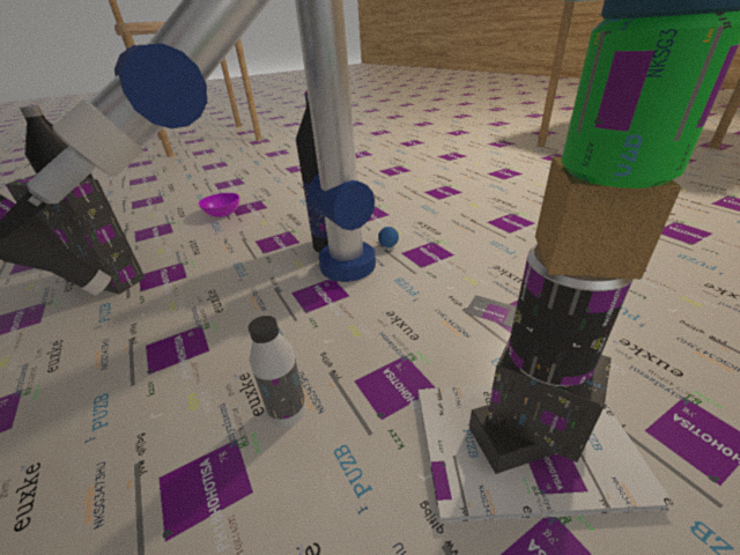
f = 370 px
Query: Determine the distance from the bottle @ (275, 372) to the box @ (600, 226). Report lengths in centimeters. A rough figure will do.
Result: Taking depth into account, the bottle @ (275, 372) and the box @ (600, 226) are 33 cm apart.
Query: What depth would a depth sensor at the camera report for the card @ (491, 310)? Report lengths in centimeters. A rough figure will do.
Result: The card @ (491, 310) sits 60 cm from the camera.
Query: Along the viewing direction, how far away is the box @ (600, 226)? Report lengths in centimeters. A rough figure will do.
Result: From where the picture was taken, the box @ (600, 226) is about 24 cm away.
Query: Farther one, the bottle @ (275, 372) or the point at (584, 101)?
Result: For the bottle @ (275, 372) versus the point at (584, 101), the deeper object is the bottle @ (275, 372).
